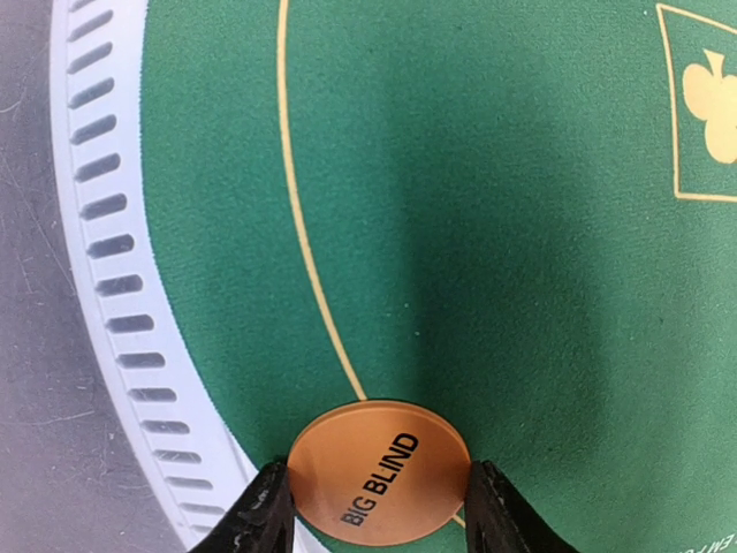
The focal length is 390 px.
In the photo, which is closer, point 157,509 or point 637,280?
point 637,280

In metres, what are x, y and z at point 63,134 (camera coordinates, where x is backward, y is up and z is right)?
(-0.082, 0.039, -0.088)

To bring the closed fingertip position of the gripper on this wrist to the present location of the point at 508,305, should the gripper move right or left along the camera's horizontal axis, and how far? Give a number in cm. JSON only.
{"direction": "right", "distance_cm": 2.9}

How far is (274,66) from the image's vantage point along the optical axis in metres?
0.075

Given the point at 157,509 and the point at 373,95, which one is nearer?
the point at 373,95

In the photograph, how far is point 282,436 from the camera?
0.092 m

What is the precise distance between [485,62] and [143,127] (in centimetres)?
8.0

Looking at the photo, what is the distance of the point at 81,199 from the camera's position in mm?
86

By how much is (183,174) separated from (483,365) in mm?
82

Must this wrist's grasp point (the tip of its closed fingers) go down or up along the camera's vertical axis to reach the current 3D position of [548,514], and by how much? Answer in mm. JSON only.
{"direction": "down", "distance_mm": 23}

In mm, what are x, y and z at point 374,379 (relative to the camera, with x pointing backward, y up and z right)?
(-89, -25, 0)

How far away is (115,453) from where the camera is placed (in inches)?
4.02

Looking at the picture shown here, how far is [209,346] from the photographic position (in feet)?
0.287

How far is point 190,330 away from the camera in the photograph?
0.087 metres

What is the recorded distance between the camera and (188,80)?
0.075 metres

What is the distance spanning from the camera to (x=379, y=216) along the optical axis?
0.268 ft

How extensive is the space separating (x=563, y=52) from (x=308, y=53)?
5.9 centimetres

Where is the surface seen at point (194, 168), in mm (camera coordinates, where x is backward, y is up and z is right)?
(-79, 23, -40)

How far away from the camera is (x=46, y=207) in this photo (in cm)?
8.6

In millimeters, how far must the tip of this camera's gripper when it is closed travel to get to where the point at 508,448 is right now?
36

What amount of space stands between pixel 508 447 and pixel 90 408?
128 millimetres

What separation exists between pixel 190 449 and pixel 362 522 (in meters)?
0.054

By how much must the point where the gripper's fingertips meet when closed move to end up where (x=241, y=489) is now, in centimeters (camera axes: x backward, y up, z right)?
(-1.1, -1.1, -4.2)

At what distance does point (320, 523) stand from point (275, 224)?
78 mm
